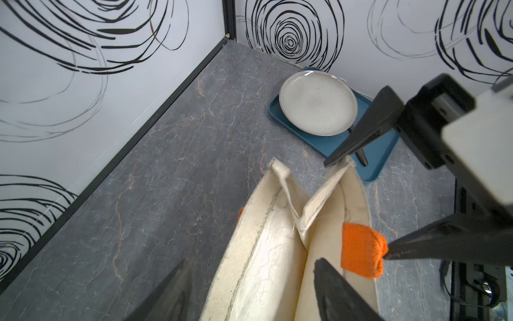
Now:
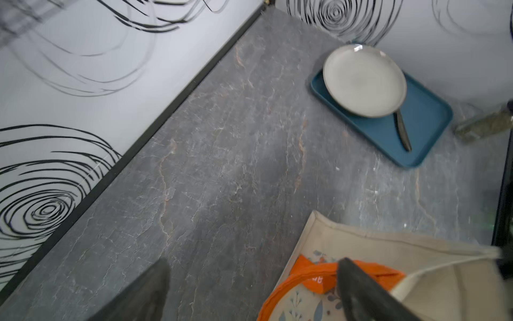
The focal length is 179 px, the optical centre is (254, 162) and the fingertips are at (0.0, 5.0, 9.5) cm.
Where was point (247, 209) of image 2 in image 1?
[207, 241]
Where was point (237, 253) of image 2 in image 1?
[197, 290]
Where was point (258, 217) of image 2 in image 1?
[219, 248]
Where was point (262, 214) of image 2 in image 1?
[223, 244]
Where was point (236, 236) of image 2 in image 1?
[196, 271]
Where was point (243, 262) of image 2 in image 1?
[203, 300]
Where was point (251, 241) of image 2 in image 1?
[211, 276]
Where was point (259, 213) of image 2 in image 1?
[220, 243]
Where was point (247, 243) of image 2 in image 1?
[207, 278]
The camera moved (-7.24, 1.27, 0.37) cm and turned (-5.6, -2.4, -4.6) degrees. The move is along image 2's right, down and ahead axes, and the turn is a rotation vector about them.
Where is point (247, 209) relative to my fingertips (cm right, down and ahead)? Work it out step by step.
Same point in image 1: (207, 241)
Lens distortion: small
Corrected for the turn = (207, 241) rotated by (5.6, 2.4, 4.6) degrees = (211, 217)
Disparity in x = 211 - 247 = -36 px
Pixels from centre = 211 - 254 = -43 px
Depth = (focal length * move right - pixels from centre * move ahead) / disparity = (179 * (-7.24) - (-43) * 0.37) / (-36) = (-1295.96 - (-15.91)) / (-36) = -1280.05 / (-36) = 35.6 cm
Right of the camera: about -1.4 cm
Down from the camera: about 8.9 cm
From the fingertips = (right, down, depth) - fingertips = (-1.4, 8.9, 35.6) - (0.0, 5.0, 9.5) = (-1.4, 3.9, 26.1) cm
Between the fingers? no
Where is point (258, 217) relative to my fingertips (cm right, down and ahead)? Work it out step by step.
Same point in image 1: (219, 248)
Lens distortion: small
Corrected for the turn = (219, 248) rotated by (5.6, 2.4, 4.6) degrees = (222, 224)
Disparity in x = 222 - 258 = -36 px
Pixels from centre = 222 - 254 = -32 px
Depth = (focal length * move right - pixels from centre * move ahead) / disparity = (179 * (-7.24) - (-32) * 0.37) / (-36) = (-1295.96 - (-11.84)) / (-36) = -1284.12 / (-36) = 35.7 cm
Right of the camera: about 0.8 cm
Down from the camera: about 10.4 cm
From the fingertips = (right, down, depth) - fingertips = (0.8, 10.4, 35.7) - (0.0, 5.0, 9.5) = (0.8, 5.4, 26.2) cm
Between the fingers? no
